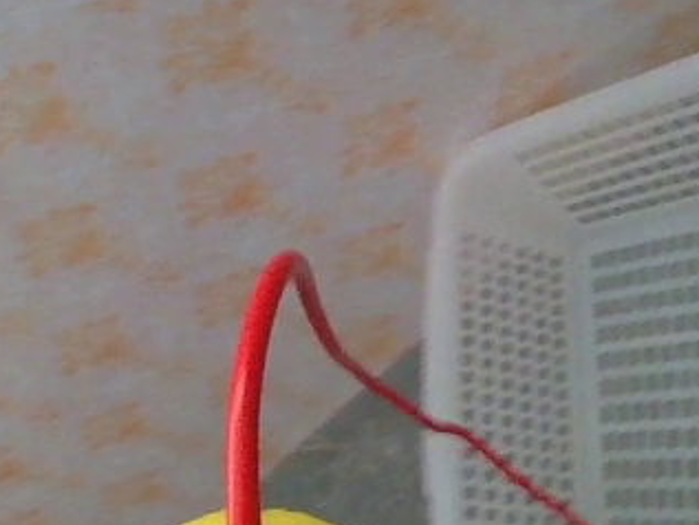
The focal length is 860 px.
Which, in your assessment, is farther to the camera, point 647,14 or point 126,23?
point 647,14

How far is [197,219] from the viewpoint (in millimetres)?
487

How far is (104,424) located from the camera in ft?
1.965

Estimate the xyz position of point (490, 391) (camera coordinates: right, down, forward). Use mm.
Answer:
(83, 76, 527)

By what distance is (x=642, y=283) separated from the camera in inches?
20.84

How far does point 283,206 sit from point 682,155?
0.730 ft

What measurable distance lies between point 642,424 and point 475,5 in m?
0.253

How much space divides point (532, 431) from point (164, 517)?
340 mm

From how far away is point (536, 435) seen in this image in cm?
54.3

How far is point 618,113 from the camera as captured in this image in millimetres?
467

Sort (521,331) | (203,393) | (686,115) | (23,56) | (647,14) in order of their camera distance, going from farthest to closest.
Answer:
1. (203,393)
2. (521,331)
3. (647,14)
4. (686,115)
5. (23,56)

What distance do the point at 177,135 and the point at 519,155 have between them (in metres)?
0.194

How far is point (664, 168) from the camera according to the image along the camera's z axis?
49.6 centimetres

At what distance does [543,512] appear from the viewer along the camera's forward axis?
53.2cm

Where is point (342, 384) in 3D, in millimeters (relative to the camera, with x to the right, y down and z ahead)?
(-6, 93, 662)

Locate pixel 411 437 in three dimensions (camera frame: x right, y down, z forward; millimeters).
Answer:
(42, 124, 626)

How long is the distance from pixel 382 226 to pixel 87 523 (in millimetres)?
360

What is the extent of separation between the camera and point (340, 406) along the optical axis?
26.79 inches

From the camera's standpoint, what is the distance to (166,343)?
0.557 meters

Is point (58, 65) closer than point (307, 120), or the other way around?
point (58, 65)

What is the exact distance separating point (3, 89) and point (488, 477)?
0.351 m

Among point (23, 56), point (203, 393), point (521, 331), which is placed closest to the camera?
point (23, 56)

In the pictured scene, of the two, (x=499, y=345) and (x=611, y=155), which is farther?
(x=499, y=345)
